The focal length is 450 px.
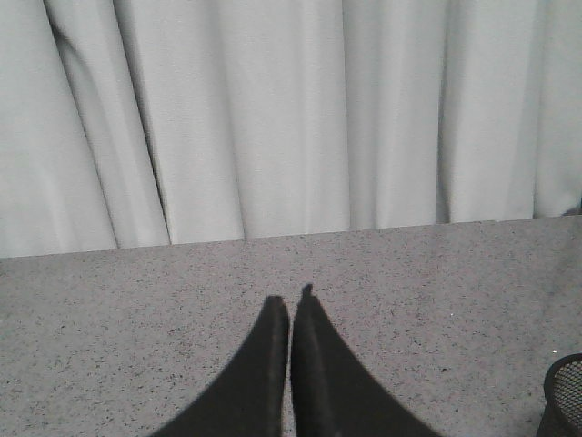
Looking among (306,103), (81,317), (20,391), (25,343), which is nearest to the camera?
(20,391)

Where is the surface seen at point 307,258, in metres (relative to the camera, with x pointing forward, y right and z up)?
(0.597, 0.022, -0.077)

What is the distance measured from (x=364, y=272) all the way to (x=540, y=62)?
0.356m

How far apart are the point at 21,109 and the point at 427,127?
52.3 centimetres

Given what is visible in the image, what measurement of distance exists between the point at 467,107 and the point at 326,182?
21.4 centimetres

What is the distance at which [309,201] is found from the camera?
2.071ft

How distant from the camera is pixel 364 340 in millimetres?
463

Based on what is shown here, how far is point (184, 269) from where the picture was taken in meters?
0.580

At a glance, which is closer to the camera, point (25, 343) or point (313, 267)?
point (25, 343)

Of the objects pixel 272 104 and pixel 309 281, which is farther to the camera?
pixel 272 104

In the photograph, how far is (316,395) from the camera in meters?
0.071

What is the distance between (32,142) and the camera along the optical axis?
567mm

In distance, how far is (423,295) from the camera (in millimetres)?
524

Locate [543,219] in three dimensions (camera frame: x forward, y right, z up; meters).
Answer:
(0.676, 0.376, -0.029)

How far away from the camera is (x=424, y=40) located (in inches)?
22.61

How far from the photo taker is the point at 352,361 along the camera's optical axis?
8.2 cm

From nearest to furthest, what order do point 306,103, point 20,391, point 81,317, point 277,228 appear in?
point 20,391 < point 81,317 < point 306,103 < point 277,228

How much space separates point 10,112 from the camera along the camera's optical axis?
0.556 m

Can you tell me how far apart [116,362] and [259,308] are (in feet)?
0.508

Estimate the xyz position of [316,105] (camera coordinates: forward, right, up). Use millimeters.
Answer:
(566, 32, 120)

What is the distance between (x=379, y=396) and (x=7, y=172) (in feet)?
2.123

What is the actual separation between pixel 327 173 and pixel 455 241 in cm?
20.2

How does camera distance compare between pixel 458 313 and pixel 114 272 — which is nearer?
pixel 458 313
